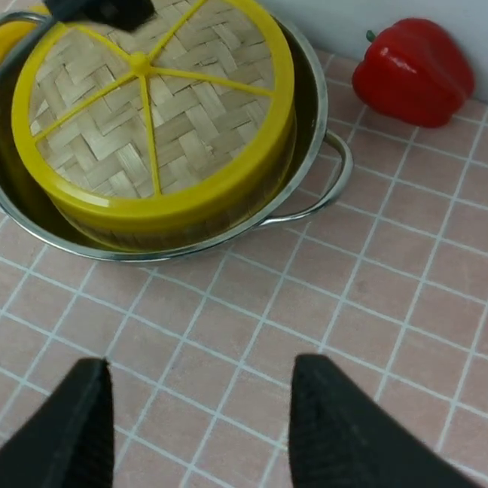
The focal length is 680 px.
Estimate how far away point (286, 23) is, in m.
0.57
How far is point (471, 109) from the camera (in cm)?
59.1
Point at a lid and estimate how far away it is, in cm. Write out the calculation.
Location: (152, 110)
Opposite edges: (28, 169), (284, 37)
Size in pixels = √((284 - 28)² + (169 - 37)²) = 288 px
Real size ≈ 21.9 cm
Depth = focal length · real size / size in pixels = 680 · 21.9 / 288 = 51.7 cm
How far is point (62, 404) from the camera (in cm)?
9.7
